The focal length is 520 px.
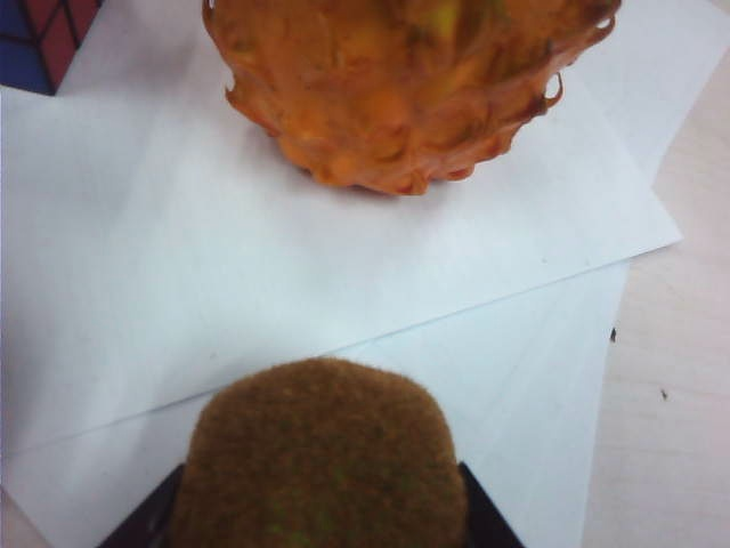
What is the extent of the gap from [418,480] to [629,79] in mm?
212

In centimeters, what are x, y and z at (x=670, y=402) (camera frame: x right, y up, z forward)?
(9.3, -4.0, 16.2)

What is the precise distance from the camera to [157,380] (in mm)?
124

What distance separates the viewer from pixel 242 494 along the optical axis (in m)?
0.08

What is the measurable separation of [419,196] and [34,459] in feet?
0.40

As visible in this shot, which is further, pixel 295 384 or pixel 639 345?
pixel 639 345

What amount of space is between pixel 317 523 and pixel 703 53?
11.19 inches

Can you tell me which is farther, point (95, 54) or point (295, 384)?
point (95, 54)

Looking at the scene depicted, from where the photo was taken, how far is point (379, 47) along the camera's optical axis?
10.1 centimetres

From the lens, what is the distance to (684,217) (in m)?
0.20

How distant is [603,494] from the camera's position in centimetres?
14.3

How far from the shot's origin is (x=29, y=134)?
0.14 m

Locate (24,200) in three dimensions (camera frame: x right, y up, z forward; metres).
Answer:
(-0.088, 0.018, 0.133)

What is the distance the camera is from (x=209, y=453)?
0.08 m

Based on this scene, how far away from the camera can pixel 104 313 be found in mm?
127

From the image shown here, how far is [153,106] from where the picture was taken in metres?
0.15

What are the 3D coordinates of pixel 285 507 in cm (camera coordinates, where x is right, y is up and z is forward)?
(-1.3, -3.5, 7.7)

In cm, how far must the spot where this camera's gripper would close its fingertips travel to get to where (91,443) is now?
5.5

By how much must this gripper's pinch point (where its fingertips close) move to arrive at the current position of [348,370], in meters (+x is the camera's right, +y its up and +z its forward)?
(0.005, 0.019, 0.002)

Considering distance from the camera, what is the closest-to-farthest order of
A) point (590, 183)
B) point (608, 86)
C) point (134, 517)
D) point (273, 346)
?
point (134, 517), point (273, 346), point (590, 183), point (608, 86)

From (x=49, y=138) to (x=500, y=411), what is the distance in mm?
144

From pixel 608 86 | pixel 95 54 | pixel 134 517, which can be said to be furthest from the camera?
pixel 608 86

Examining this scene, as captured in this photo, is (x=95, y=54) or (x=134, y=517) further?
(x=95, y=54)

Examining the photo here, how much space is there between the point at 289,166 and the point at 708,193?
169mm

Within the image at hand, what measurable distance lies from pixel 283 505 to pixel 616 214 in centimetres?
16.1

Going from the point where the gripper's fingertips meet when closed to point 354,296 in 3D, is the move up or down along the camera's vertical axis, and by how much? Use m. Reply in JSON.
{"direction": "up", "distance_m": 0.030}

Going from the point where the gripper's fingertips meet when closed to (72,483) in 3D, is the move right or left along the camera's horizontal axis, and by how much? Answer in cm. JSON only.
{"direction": "left", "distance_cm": 5.4}
